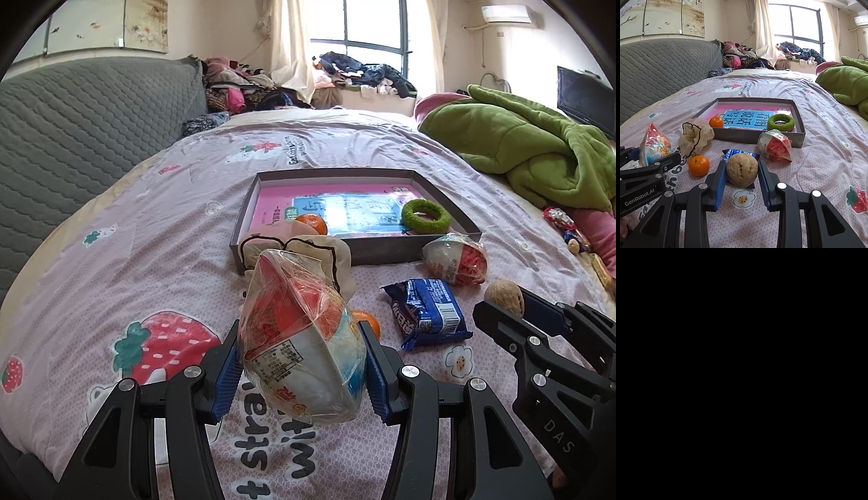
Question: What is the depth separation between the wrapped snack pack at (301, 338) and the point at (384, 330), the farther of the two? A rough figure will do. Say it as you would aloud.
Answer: ten centimetres

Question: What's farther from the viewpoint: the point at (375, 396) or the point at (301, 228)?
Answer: the point at (301, 228)

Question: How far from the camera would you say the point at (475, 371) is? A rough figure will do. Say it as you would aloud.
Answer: fourteen centimetres

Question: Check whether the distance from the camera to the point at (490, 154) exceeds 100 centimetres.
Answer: no

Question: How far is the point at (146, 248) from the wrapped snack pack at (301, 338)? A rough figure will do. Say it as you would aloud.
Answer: thirty centimetres

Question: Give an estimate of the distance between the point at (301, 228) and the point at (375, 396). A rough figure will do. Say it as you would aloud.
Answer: sixteen centimetres

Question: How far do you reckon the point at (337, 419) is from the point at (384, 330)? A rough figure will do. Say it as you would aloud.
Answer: twelve centimetres

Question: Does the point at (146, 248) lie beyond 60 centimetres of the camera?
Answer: no

